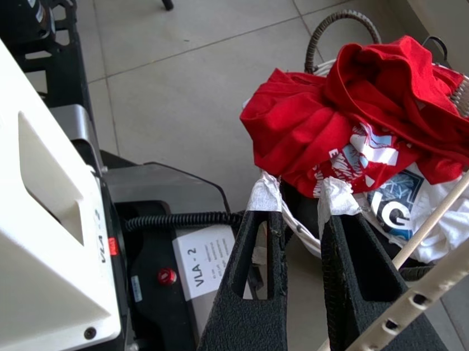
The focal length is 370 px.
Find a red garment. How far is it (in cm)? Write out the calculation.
Position in the image: (383, 90)
Edge pixels: (362, 46), (381, 184)
Apparent size = √((381 - 362)² + (184 - 46)²) = 139 px
Physical size ≈ 18.5 cm
Distance from the camera = focal length × physical size / apparent size = 370 × 18.5 / 139 = 49.2 cm
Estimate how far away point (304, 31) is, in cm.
106.7
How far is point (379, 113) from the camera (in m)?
0.490
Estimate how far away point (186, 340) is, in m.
0.546
